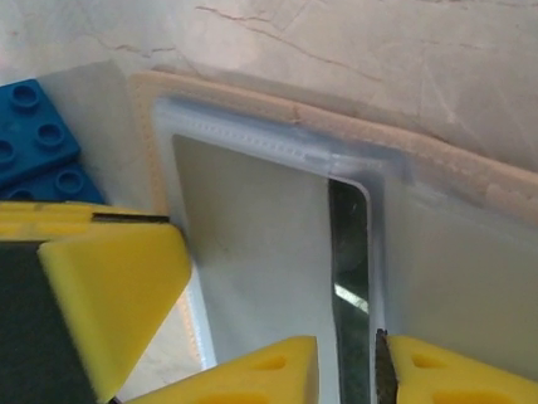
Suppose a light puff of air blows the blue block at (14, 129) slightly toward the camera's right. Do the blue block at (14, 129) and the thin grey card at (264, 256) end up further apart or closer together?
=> Closer together
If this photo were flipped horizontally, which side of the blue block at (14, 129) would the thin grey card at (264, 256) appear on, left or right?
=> Left
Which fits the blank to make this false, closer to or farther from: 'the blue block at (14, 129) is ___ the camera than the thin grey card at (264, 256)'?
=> Closer to
